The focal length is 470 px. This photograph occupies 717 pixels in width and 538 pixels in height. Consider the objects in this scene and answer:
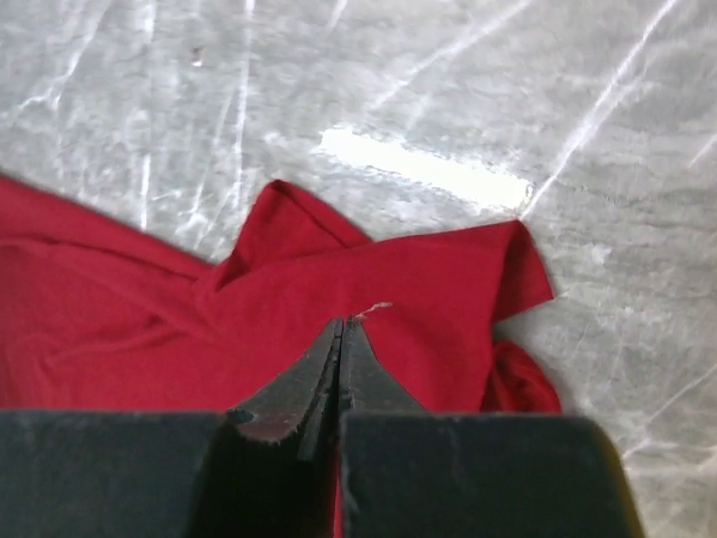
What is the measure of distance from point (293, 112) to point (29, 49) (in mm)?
325

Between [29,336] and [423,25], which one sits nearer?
[423,25]

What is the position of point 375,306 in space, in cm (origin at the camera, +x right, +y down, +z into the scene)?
(0.8, 1.9, 23.5)

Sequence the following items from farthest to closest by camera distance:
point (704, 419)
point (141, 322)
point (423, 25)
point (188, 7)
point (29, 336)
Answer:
point (29, 336)
point (141, 322)
point (188, 7)
point (423, 25)
point (704, 419)

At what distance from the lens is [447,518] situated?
2.9cm

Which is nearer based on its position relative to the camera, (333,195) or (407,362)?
(407,362)

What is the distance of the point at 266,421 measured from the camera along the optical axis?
7.2 cm

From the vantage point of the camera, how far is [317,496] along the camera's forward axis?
0.065 meters

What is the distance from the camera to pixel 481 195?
227 millimetres

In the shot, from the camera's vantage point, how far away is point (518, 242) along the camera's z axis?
0.695 ft

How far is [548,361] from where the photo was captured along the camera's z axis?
0.717 feet

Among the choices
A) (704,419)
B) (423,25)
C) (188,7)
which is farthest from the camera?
(188,7)

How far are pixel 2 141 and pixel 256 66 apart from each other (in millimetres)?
354

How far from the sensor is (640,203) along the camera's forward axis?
0.192 metres

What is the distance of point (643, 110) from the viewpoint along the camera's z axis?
0.189 metres

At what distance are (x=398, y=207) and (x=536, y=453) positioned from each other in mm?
224

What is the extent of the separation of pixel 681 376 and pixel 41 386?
548 millimetres

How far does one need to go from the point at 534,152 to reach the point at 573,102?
0.085ft

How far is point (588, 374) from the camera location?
21.0cm

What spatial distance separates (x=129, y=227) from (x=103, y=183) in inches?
2.06

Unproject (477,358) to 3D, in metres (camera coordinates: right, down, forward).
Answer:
(0.053, 0.040, 0.210)

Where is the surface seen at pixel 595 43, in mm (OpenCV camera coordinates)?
(99, -94, 195)

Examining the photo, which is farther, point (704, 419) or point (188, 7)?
point (188, 7)
